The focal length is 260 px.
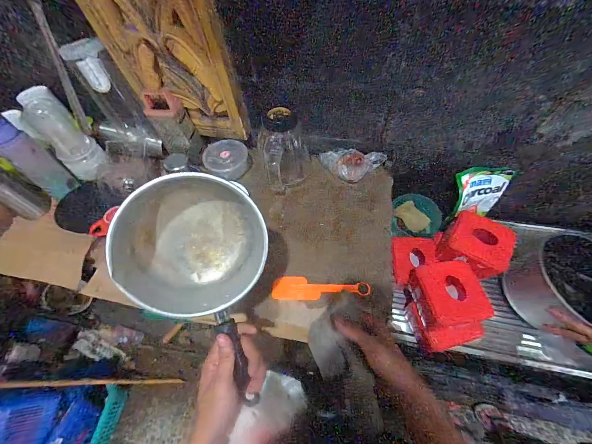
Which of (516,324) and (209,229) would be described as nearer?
(209,229)

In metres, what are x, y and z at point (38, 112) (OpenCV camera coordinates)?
(-0.578, -0.244, 0.593)

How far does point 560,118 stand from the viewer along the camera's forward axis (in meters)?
0.521

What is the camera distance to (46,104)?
59.8 centimetres

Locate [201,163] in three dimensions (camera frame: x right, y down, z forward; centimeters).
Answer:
(-24.5, -15.3, 68.7)

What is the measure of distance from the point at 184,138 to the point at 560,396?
115.0 centimetres

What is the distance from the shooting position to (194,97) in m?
0.628

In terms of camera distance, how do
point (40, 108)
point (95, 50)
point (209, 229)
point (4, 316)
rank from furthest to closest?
point (4, 316), point (40, 108), point (95, 50), point (209, 229)

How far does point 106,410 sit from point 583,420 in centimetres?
164.9

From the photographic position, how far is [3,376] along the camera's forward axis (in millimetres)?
1070

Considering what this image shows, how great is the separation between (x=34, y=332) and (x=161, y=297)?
4.222 feet

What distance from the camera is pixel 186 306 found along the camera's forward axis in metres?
0.420

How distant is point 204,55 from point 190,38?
0.119 ft

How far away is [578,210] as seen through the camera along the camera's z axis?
1.793ft

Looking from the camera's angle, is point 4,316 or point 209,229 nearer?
point 209,229

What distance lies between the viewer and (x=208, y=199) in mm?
408

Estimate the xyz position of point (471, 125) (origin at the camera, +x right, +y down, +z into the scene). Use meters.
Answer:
(0.437, -0.241, 0.658)

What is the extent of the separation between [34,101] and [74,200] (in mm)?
239

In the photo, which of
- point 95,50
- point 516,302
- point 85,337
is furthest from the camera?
point 85,337

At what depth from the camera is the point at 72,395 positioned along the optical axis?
3.496ft

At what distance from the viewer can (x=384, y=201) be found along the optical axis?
684mm

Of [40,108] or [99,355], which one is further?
[99,355]

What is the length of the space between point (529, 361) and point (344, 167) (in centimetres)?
68.4
